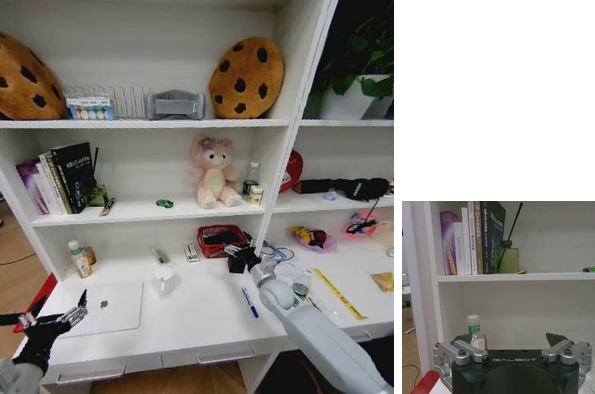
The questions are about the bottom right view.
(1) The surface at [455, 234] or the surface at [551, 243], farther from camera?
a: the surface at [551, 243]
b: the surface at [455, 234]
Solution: a: the surface at [551, 243]
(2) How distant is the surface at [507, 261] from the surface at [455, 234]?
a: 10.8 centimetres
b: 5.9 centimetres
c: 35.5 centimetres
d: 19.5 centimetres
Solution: d: 19.5 centimetres
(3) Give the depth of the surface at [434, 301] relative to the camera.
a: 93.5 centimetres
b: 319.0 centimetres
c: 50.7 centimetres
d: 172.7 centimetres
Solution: c: 50.7 centimetres
